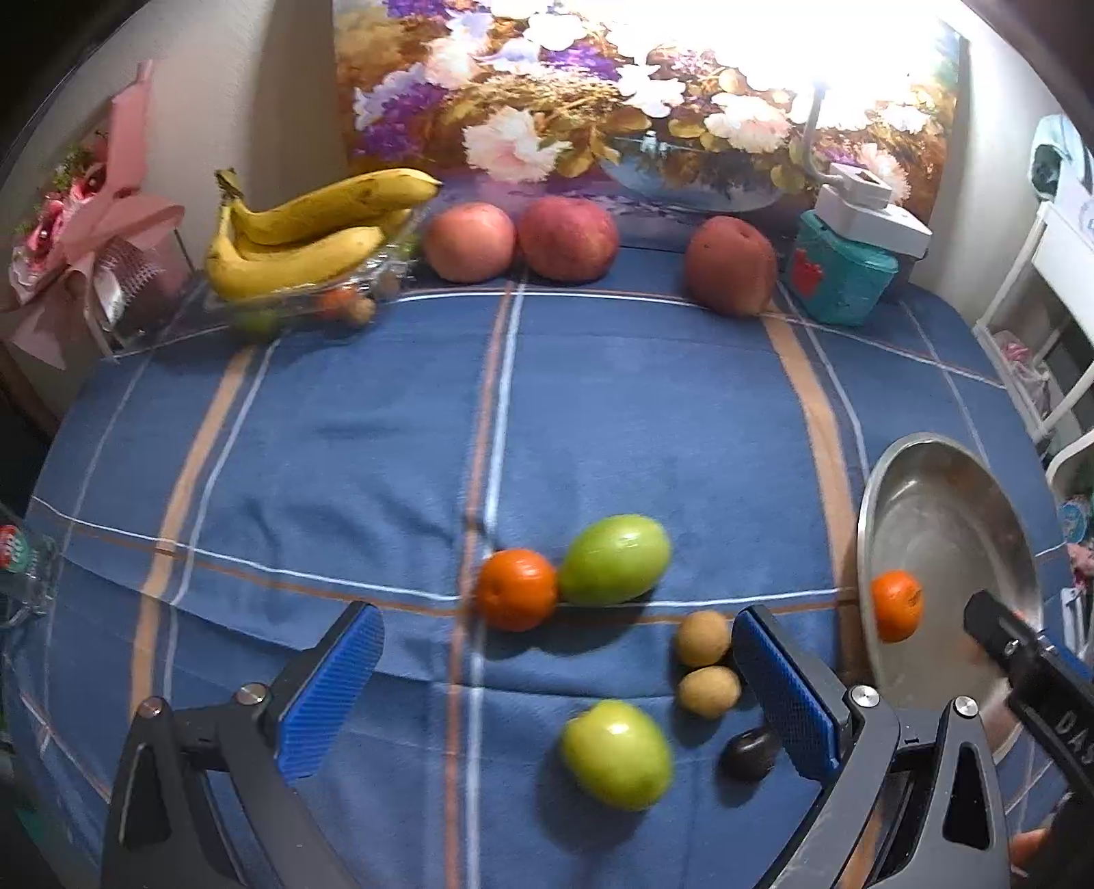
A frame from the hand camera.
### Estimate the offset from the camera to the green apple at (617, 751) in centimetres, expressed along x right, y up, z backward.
(2.3, -10.0, -13.0)

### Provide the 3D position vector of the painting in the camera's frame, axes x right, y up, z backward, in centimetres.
(-2.9, 28.7, -25.5)

